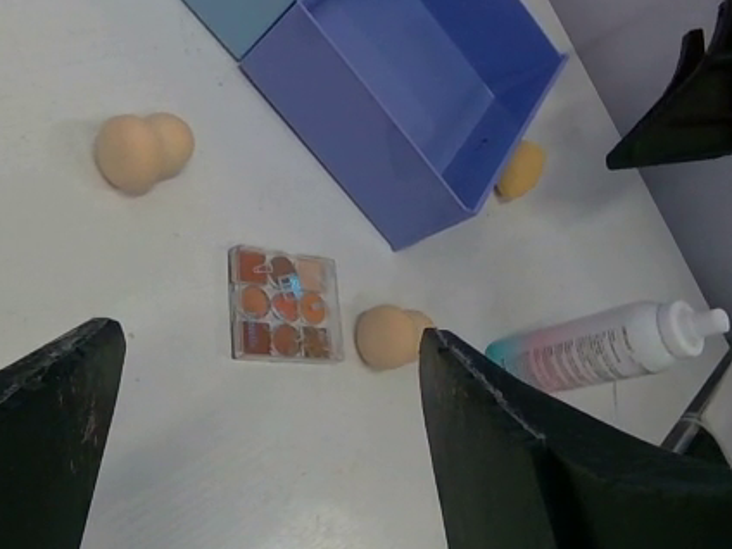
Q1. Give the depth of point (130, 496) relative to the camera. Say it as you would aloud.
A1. Thirty-one centimetres

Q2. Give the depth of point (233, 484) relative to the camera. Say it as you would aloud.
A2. Thirty-five centimetres

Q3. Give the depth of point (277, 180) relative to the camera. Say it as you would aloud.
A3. Forty-three centimetres

